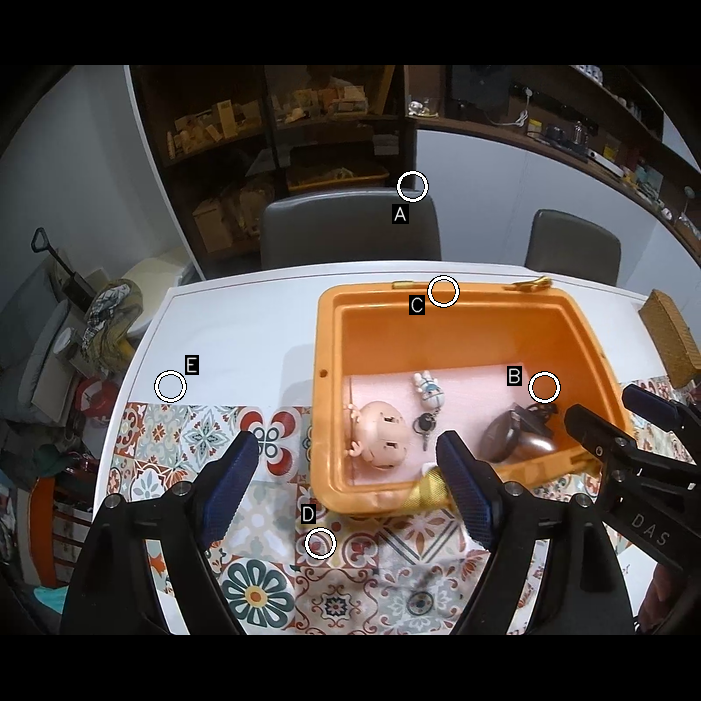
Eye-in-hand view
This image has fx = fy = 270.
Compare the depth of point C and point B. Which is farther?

point B

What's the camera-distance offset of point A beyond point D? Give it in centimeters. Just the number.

43.1

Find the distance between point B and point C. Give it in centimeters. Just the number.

19.9

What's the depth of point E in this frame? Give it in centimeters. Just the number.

37.5

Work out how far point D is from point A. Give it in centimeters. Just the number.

88.4

